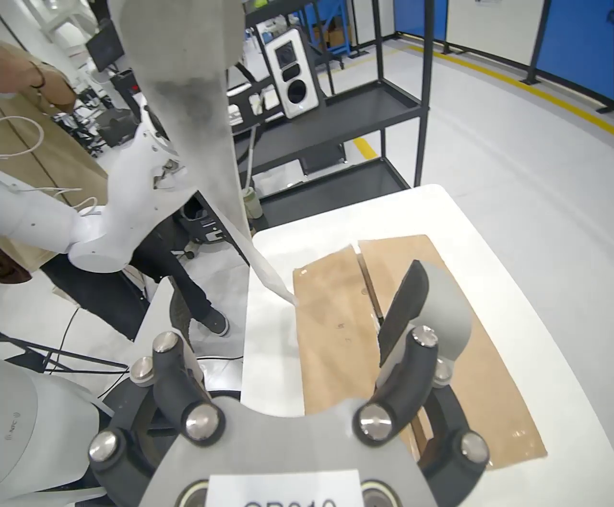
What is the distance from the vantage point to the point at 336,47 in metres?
3.212

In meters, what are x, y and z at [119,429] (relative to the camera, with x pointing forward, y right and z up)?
(0.065, -0.053, -0.051)

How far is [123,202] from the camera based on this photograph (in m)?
0.349

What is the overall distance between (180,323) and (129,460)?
0.043 meters

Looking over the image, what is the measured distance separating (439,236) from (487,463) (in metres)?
0.585

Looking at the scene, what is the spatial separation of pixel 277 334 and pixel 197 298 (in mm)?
760

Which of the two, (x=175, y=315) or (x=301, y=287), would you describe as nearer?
(x=175, y=315)

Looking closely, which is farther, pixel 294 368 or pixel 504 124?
pixel 504 124

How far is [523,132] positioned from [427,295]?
2.391m

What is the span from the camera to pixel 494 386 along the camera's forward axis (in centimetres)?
23.7

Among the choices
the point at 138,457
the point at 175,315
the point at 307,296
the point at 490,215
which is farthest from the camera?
the point at 490,215

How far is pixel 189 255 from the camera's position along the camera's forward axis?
1667 millimetres

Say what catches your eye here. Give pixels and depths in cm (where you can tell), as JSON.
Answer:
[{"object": "rack", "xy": [335, 121], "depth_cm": 79.9}, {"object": "box", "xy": [335, 327], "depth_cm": 33.1}, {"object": "tape strip", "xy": [202, 96]}]

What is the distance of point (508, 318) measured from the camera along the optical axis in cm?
40.8

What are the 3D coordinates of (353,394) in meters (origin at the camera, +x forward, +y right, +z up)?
(0.273, 0.064, -0.166)

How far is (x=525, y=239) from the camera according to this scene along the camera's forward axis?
1.110m

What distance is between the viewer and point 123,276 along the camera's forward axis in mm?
808

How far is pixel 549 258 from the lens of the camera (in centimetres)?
101.8
